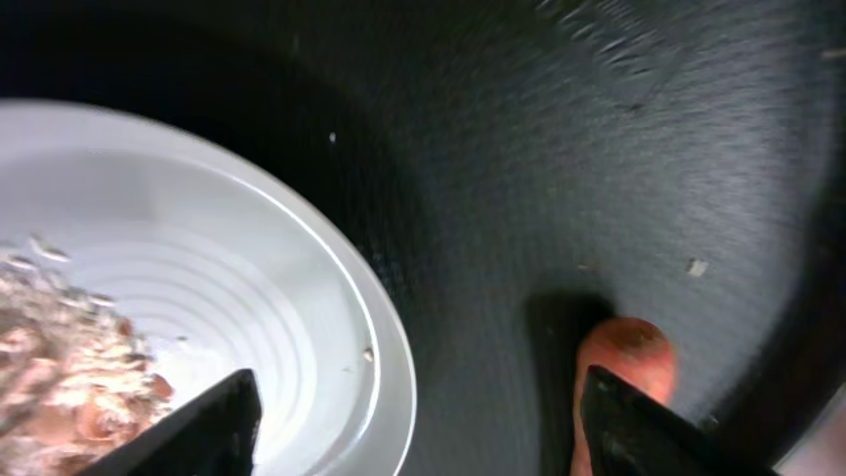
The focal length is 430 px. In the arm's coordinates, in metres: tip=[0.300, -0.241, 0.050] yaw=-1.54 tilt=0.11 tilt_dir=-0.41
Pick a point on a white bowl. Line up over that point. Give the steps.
White bowl: at (235, 277)
Going straight down, the gripper lands at: (414, 277)
Error right in the picture ≈ -0.060 m
Error up in the picture ≈ 0.003 m
Picture right, in the arm's axes = (cos(yaw), sin(yaw)) = (cos(-1.54), sin(-1.54)) = (0.031, -1.000)
Picture up, in the arm's axes = (-sin(yaw), cos(yaw)) = (1.000, 0.031)
Move = error right * picture right + error up * picture up = -0.060 * (0.031, -1.000) + 0.003 * (1.000, 0.031) = (0.001, 0.060) m
Target = tip + move = (0.300, -0.241) + (0.001, 0.060) = (0.301, -0.181) m
Length of the move = sqrt(0.001^2 + 0.060^2) = 0.060 m
Lined up to begin with (within 0.02 m)? 0.060 >= 0.02, so no
